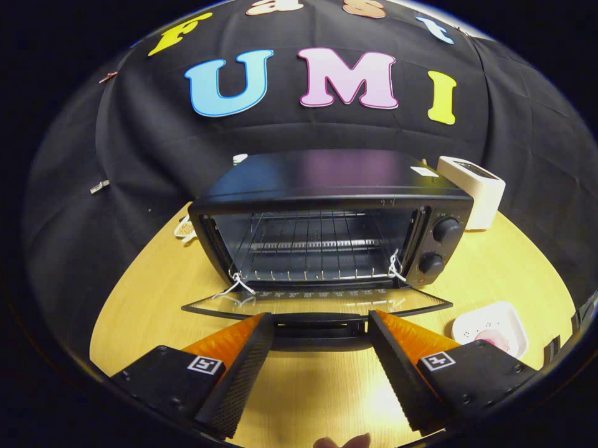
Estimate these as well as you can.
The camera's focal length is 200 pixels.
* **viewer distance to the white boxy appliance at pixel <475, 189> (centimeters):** 31.5
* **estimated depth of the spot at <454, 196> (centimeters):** 16.8
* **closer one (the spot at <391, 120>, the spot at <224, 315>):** spot at <224, 315>
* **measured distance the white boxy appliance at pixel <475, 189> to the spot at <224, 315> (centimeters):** 56.0
